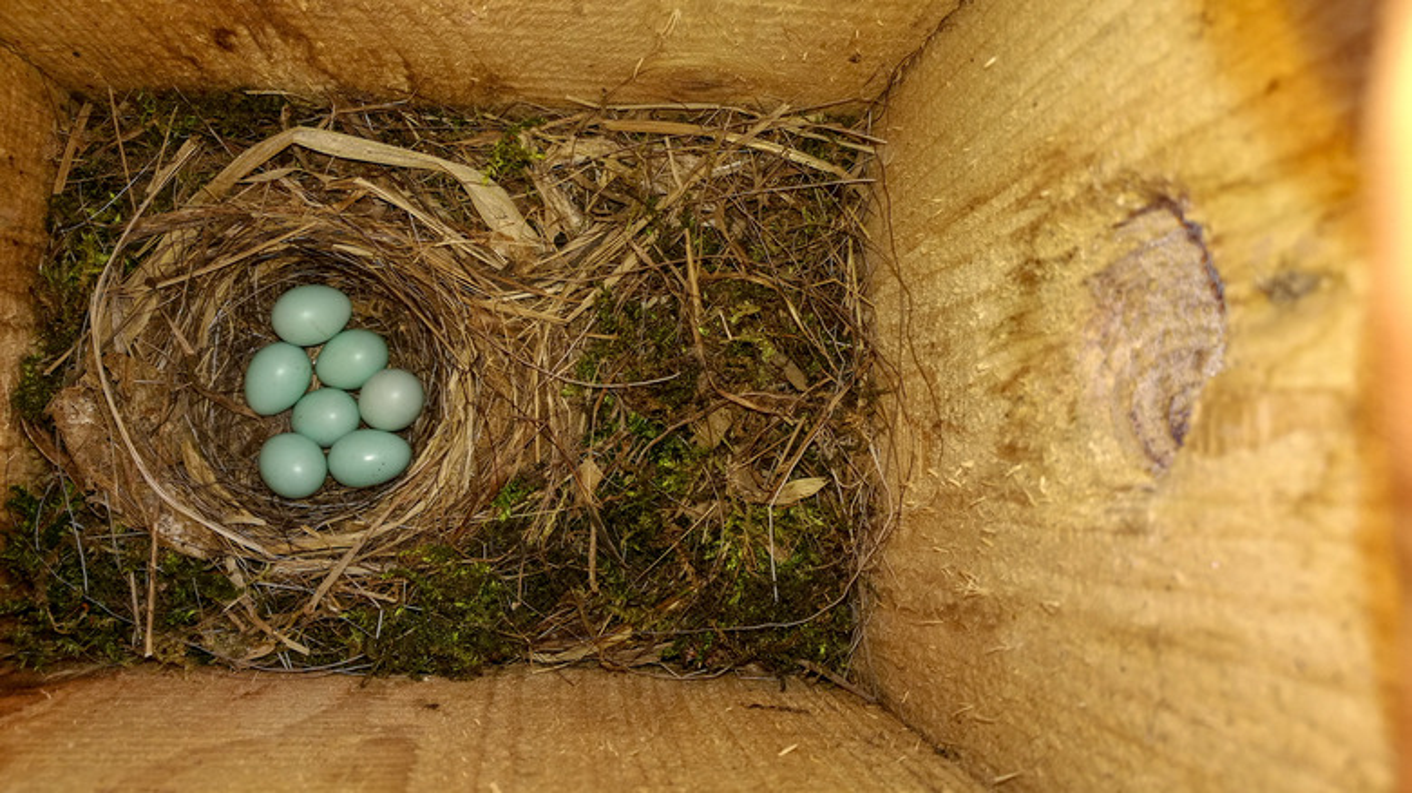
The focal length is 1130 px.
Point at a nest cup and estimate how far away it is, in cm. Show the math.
Position in the image: (232, 321)
Edge pixels: (98, 357), (522, 379)
Apparent span = sqrt((522 - 98)**2 + (379 - 357)**2) = 425 px
Actual span ~ 10.9 cm
Distance = focal length * actual span / apparent span = 1130 * 10.9 / 425 = 29.0 cm
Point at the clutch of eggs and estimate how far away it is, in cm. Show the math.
Position in the image: (332, 401)
Edge pixels: (301, 286), (352, 486)
Apparent span = sqrt((352 - 301)**2 + (486 - 286)**2) = 206 px
Actual span ~ 5.5 cm
Distance = focal length * actual span / apparent span = 1130 * 5.5 / 206 = 30.2 cm
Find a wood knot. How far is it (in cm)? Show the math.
Position in the image: (1155, 328)
Edge pixels: (1152, 469), (1163, 201)
Apparent span = sqrt((1163 - 1152)**2 + (469 - 201)**2) = 268 px
Actual span ~ 4.4 cm
Distance = focal length * actual span / apparent span = 1130 * 4.4 / 268 = 18.6 cm
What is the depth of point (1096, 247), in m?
0.199
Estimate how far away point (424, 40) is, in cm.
25.4
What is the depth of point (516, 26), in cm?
24.9
